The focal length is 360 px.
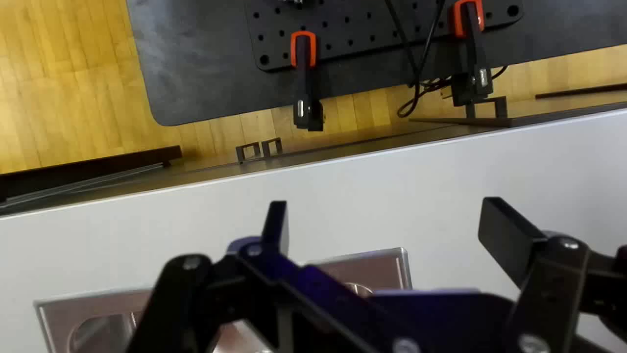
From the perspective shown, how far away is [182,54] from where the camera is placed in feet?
1.60

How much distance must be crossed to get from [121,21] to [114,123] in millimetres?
379

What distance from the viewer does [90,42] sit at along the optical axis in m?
1.35

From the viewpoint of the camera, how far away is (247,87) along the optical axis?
48.7 centimetres

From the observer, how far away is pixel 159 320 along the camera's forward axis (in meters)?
0.09

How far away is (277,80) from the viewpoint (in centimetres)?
48.5

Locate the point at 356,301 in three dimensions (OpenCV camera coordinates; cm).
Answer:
(1.0, 3.0, 8.7)

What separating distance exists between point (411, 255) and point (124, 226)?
33.9 centimetres

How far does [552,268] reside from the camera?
9.9 cm

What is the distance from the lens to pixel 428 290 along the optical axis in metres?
0.41

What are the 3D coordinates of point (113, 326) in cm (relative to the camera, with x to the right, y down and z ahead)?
(-25.9, 18.9, 45.8)

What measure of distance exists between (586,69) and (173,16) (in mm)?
1482

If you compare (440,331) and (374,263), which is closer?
(440,331)

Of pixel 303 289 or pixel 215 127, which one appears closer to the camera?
pixel 303 289

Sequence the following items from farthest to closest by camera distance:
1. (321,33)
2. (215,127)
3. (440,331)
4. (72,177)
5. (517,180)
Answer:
(215,127) > (72,177) > (321,33) > (517,180) > (440,331)

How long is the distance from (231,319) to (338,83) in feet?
1.36

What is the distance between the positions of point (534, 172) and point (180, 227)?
401 millimetres

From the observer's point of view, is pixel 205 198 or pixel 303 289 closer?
pixel 303 289

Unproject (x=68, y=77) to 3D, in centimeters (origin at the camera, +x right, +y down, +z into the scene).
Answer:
(-94.6, -38.3, 137.1)

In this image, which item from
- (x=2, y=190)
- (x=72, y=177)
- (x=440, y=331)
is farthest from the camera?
(x=72, y=177)

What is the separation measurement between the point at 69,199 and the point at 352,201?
0.37 m

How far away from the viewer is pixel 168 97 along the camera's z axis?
49.4 centimetres

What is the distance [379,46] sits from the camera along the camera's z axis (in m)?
0.47
